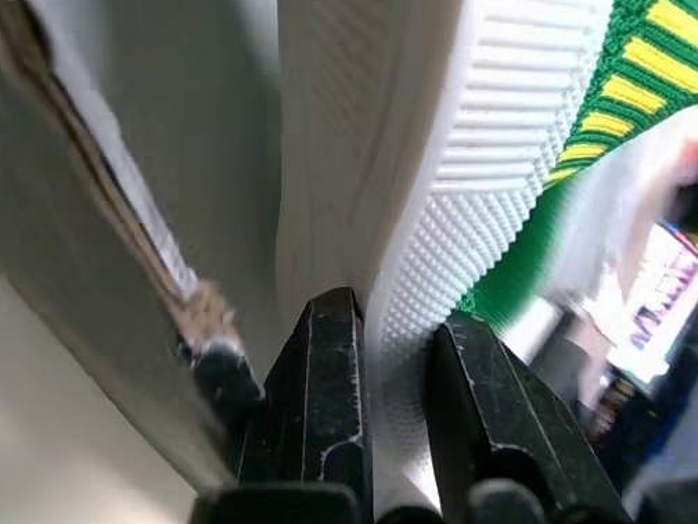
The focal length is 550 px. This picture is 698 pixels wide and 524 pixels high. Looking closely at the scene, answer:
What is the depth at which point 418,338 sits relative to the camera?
7.8 cm

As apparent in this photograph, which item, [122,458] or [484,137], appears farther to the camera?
[122,458]

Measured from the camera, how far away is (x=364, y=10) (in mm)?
74

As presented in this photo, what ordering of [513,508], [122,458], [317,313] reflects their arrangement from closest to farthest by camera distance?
[513,508], [317,313], [122,458]

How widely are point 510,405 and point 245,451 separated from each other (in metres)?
0.032

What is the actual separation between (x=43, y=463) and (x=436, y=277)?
0.109 metres

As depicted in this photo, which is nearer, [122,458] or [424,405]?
[424,405]

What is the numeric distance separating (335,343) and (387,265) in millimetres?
12

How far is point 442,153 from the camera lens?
0.227 ft

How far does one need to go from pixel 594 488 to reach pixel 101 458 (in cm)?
11.9

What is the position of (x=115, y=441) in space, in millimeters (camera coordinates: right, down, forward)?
(-60, 46, 138)

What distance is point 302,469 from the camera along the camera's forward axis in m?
0.061

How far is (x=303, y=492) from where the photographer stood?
2.23 inches

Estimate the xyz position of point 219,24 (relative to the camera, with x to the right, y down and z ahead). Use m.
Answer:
(-0.028, -0.051, 0.119)

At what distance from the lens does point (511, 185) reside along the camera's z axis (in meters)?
0.072

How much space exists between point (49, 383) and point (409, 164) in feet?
0.328

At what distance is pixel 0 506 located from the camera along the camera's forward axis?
122 mm

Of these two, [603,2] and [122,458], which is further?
[122,458]

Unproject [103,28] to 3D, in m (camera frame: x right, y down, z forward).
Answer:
(-0.046, -0.044, 0.104)

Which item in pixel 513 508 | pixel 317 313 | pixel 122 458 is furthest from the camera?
pixel 122 458

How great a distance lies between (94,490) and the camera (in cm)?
13.8

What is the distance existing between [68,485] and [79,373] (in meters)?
0.031

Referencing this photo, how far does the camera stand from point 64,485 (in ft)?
0.432
